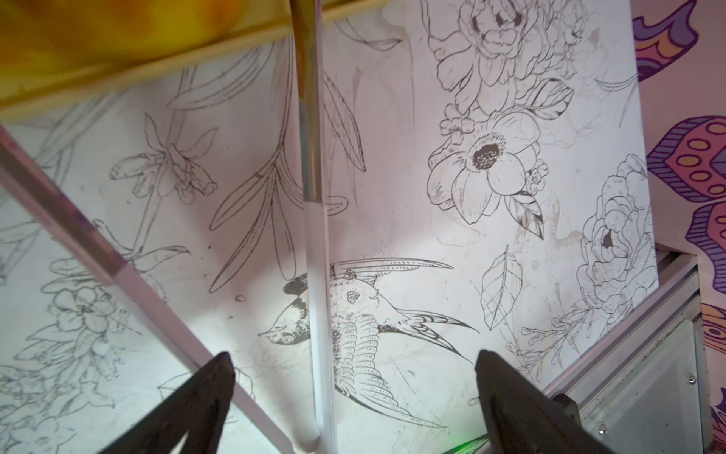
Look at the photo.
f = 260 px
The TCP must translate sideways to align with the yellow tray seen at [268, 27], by 0.041 meters left.
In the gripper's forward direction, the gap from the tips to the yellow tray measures 0.076 meters.
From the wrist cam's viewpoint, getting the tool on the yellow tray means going up.
